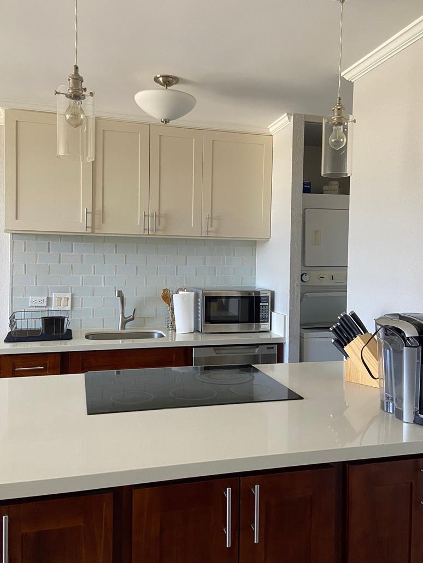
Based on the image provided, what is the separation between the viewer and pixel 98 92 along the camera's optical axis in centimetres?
263

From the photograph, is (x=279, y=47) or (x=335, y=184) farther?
(x=335, y=184)

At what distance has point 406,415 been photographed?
143cm

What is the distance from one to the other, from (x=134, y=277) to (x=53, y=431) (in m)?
2.17

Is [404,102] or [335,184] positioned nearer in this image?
[404,102]

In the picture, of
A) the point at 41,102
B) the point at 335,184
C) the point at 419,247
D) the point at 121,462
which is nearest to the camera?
the point at 121,462

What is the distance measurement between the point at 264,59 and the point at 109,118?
4.13ft

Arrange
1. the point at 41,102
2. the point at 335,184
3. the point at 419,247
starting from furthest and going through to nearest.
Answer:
the point at 335,184 > the point at 41,102 > the point at 419,247

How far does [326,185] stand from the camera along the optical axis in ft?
11.4

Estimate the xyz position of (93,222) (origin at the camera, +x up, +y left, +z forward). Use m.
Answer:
(0.38, 0.75, 3.03)

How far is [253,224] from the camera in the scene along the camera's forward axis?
3.30 meters

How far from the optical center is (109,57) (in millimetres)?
2135

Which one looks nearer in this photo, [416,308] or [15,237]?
[416,308]

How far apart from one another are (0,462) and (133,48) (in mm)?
1714

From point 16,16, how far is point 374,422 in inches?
76.1

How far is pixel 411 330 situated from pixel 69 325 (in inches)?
97.7

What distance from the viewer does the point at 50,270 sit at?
3.26 meters

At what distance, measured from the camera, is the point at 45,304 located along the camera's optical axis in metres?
3.25

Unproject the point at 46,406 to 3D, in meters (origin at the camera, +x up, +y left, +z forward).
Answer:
(-0.39, 0.52, 1.51)

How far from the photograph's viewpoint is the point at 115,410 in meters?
1.47

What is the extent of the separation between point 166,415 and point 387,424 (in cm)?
67

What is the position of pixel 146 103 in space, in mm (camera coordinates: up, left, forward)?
(825, 300, 2177)

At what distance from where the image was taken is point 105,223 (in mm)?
3048
